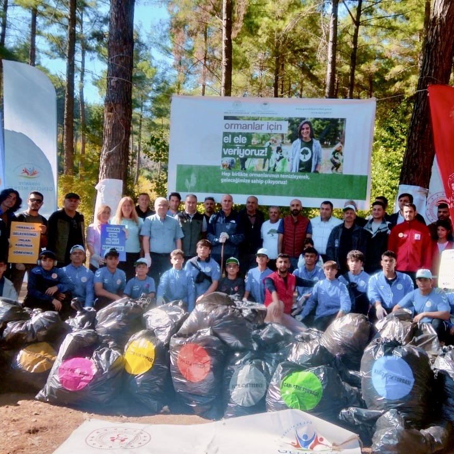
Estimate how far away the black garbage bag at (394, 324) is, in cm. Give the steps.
Opposite edges: (374, 325), (415, 325)
True size ≈ 34.5 cm
Apparent size = 415 − 374 = 41 px
Focal length ≈ 550 px
Depth = focal length × true size / apparent size = 550 × 34.5 / 41 = 462.8 cm
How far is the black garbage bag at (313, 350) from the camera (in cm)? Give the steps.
Opposite edges: (284, 359), (335, 359)
True size ≈ 37.8 cm
Apparent size = 335 − 284 = 51 px
Depth = focal length × true size / apparent size = 550 × 37.8 / 51 = 407.6 cm
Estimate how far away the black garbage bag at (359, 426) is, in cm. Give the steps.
Opposite edges: (338, 414), (374, 428)
True size ≈ 26.8 cm
Apparent size = √((374 − 338)² + (428 − 414)²) = 39 px
Depth = focal length × true size / apparent size = 550 × 26.8 / 39 = 377.9 cm
